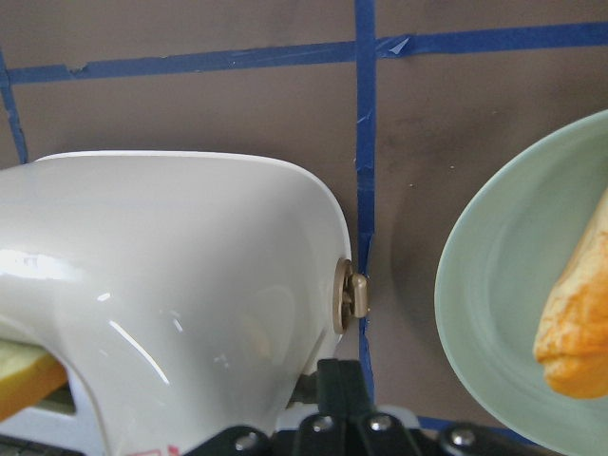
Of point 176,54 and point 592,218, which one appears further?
point 176,54

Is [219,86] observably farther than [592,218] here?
Yes

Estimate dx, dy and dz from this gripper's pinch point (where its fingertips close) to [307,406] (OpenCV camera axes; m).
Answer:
(-0.012, 0.004, -0.004)

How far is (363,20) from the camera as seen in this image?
0.731 ft

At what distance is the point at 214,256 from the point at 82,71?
202 mm

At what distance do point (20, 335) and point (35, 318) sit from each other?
0.011 m

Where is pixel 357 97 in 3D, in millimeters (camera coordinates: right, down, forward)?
(26, -69, 237)

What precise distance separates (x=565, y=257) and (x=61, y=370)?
236 mm

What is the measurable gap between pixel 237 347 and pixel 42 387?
0.062m

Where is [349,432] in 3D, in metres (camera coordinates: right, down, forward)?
(0.010, 0.053, 0.113)

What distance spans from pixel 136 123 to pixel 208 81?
0.059 meters

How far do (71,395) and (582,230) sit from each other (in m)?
0.239

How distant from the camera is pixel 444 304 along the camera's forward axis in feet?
0.790

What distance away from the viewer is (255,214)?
0.180 metres

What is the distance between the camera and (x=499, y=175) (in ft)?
0.687

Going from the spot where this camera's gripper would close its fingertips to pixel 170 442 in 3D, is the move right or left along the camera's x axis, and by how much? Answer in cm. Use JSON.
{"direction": "left", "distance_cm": 5.2}

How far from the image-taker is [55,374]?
0.455 ft

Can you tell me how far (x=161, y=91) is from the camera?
10.52 inches

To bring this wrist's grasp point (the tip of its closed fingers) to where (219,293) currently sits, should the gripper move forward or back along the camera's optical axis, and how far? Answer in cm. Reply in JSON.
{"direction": "back", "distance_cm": 1.9}

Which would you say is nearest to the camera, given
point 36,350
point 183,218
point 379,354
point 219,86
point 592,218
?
point 36,350

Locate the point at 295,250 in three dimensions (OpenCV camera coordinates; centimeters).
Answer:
(-0.6, 1.1, 18.9)

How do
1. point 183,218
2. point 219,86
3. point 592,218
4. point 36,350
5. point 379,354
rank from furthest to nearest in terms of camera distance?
point 379,354 → point 219,86 → point 592,218 → point 183,218 → point 36,350

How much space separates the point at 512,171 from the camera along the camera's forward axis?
0.690 ft

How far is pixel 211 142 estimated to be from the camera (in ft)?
0.886

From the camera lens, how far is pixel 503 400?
25.6 centimetres

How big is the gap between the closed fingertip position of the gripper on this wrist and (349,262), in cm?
8.7

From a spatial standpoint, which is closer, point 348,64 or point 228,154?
point 348,64
